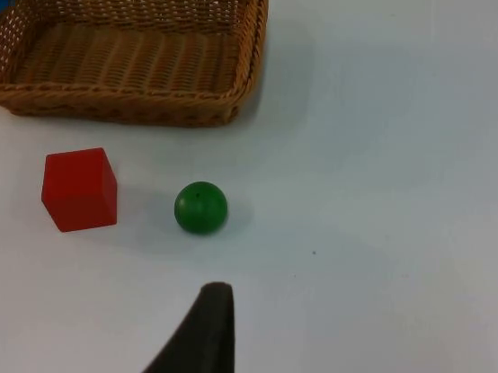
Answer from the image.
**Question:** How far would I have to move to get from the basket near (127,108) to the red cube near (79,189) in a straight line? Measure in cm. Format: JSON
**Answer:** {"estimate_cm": 11.0}

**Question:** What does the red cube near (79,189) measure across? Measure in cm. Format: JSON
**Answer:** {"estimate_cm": 6.3}

